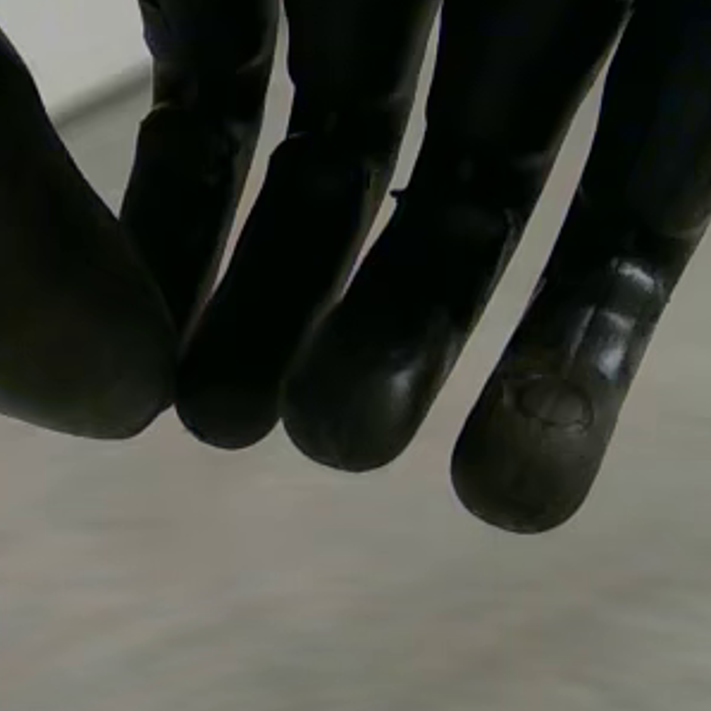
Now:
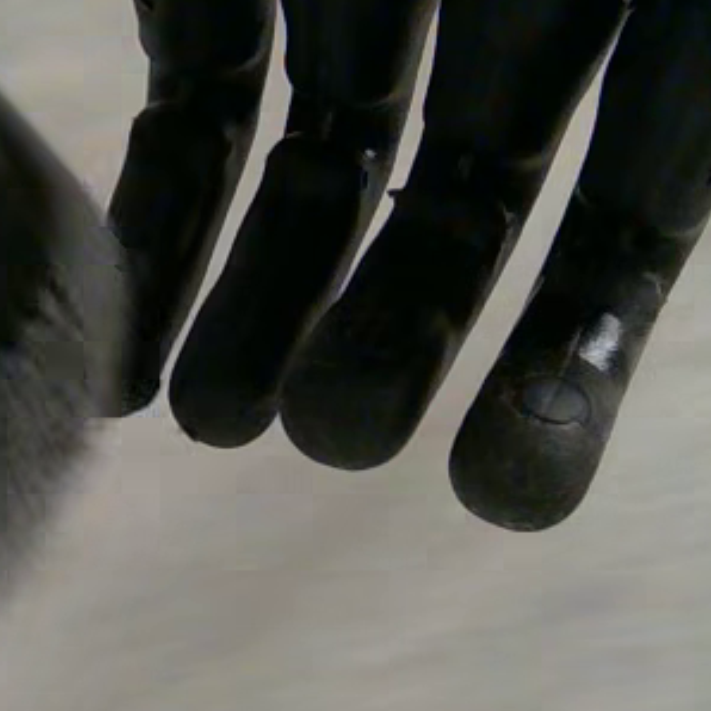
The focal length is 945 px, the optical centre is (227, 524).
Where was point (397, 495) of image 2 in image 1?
[593, 634]
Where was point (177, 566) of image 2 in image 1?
[356, 649]
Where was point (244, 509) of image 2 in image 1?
[434, 610]
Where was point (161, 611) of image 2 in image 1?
[330, 689]
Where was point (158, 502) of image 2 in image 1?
[351, 582]
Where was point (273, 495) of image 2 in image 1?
[466, 603]
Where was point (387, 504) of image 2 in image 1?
[581, 641]
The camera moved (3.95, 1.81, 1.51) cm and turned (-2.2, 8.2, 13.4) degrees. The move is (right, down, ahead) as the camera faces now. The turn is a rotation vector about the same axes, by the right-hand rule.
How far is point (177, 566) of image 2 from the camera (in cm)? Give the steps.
Match in image 1: (356, 649)
Lens distortion: small
With the camera's turn undone = (356, 649) rotated by (2.2, -8.2, -13.4) degrees = (242, 594)
Shift in x = 242 - 177 = 65 px
Pixels from centre = 242 - 227 = 15 px
Depth = (focal length × move right - pixels from centre × move ahead) / shift = (945 × 3.95 - 15 × 1.51) / 65 = (3732.75 - 22.65) / 65 = 3710.1 / 65 = 57.1 cm
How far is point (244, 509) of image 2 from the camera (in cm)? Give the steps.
Match in image 1: (434, 610)
Lens distortion: small
With the camera's turn undone = (434, 610) rotated by (2.2, -8.2, -13.4) degrees = (306, 539)
Shift in x = 306 - 244 = 62 px
Pixels from centre = 306 - 227 = 79 px
Depth = (focal length × move right - pixels from centre × move ahead) / shift = (945 × 3.95 - 79 × 1.51) / 62 = (3732.75 - 119.29) / 62 = 3613.46 / 62 = 58.3 cm
